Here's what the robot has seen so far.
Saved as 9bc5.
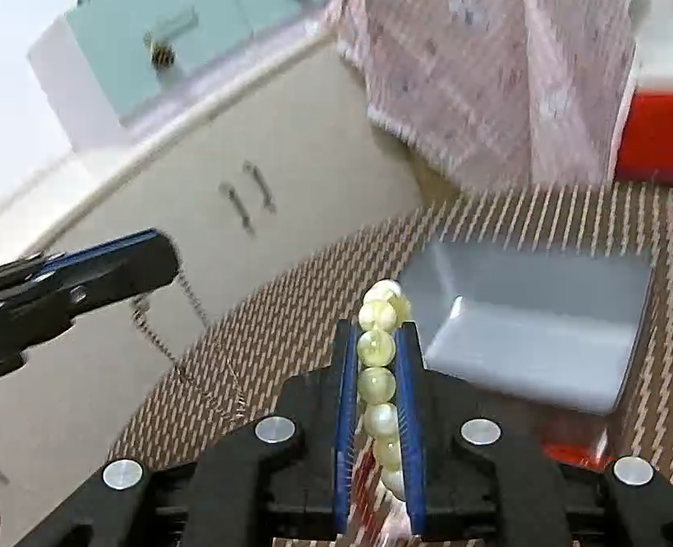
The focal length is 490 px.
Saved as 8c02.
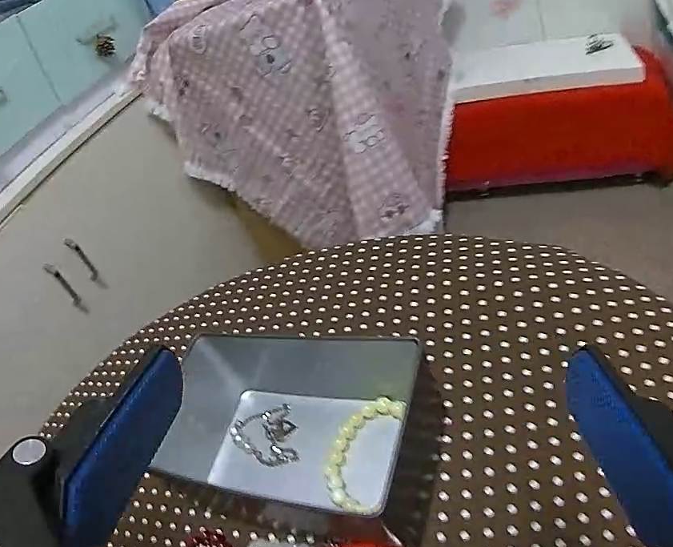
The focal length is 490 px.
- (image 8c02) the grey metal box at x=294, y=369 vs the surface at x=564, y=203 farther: The surface at x=564, y=203
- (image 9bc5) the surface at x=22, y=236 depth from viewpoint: 73.5 centimetres
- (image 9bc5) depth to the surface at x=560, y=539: 5.6 centimetres
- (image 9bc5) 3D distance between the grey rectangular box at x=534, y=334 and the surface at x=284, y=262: 79.5 centimetres
